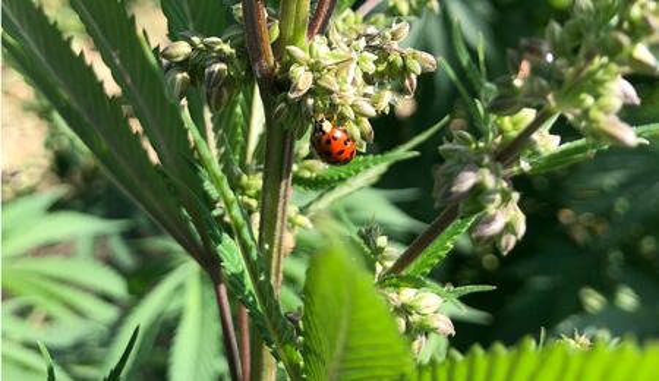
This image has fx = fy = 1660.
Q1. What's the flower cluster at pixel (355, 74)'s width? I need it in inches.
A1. 0.8 inches

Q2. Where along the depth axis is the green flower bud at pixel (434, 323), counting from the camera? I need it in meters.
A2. 0.213 meters

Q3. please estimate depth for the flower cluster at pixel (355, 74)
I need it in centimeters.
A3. 21.2 centimeters

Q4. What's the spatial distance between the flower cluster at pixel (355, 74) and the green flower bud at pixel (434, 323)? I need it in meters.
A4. 0.033 meters

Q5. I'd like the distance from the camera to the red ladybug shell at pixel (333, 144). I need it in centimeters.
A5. 23.2 centimeters

